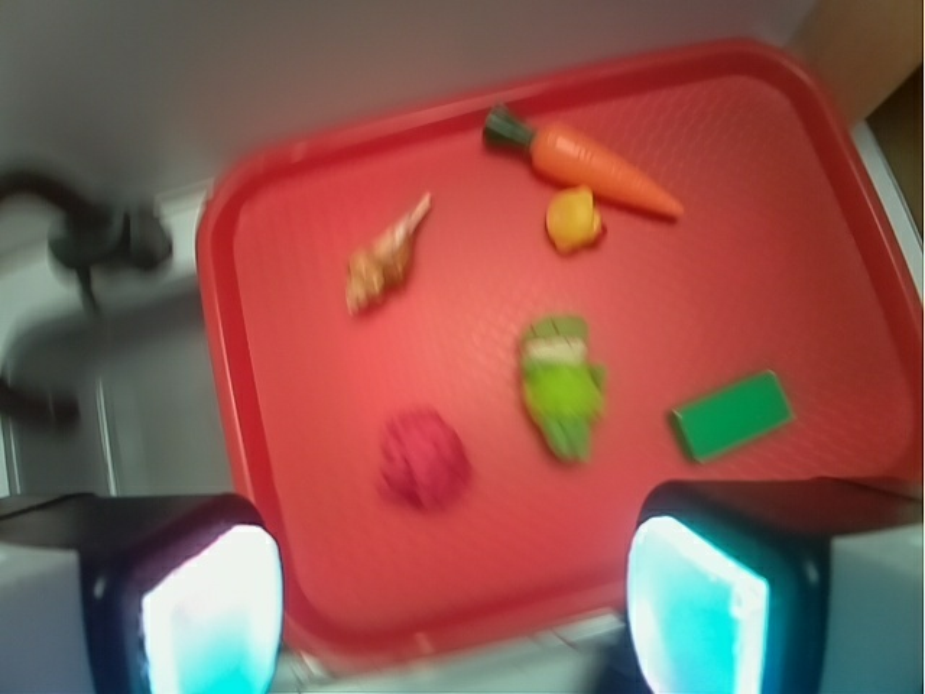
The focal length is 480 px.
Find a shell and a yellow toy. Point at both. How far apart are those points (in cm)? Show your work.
Shell: pixel (386, 260), depth ≈ 28.3 cm
Yellow toy: pixel (574, 220), depth ≈ 27.4 cm
Gap across the image ≈ 11.1 cm
Depth gap = 28.3 - 27.4 = 0.9 cm
Straight-line distance = √(gap across the image² + depth gap²) = √(11.1² + 0.9²) = 11.1 cm
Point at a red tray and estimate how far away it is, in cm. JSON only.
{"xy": [839, 260], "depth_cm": 27.9}
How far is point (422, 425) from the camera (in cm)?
26.0
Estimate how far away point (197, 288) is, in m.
0.308
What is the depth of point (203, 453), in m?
0.292
